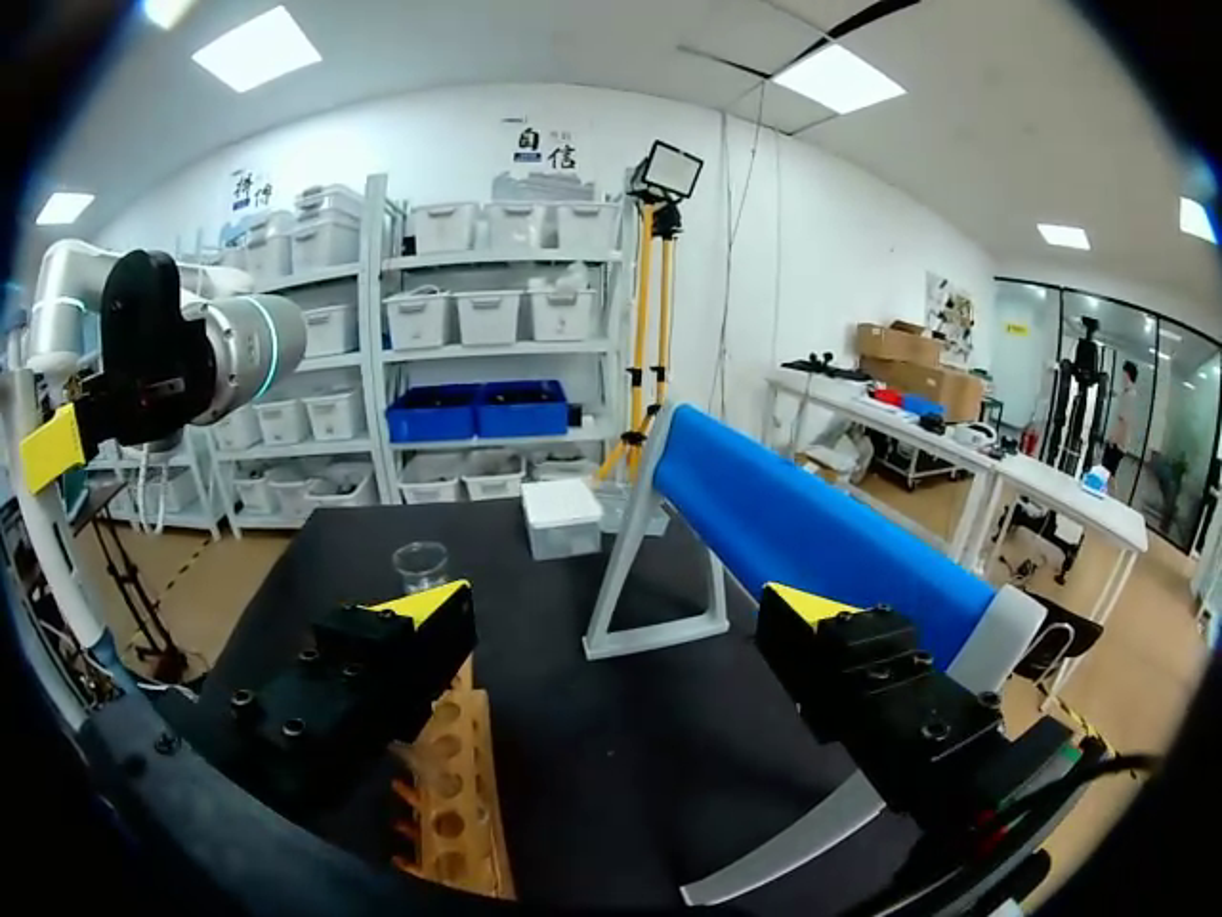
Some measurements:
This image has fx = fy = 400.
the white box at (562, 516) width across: 0.11m.
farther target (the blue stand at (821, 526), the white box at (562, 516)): The white box.
